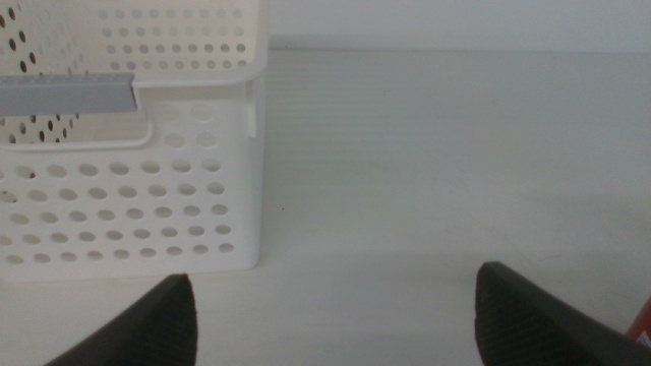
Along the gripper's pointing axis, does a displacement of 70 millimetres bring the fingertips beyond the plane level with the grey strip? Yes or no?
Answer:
No
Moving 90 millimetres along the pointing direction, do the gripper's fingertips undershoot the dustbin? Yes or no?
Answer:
Yes
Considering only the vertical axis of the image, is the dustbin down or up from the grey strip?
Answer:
Down
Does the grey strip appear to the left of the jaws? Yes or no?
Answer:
Yes
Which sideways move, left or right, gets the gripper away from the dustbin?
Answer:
Right
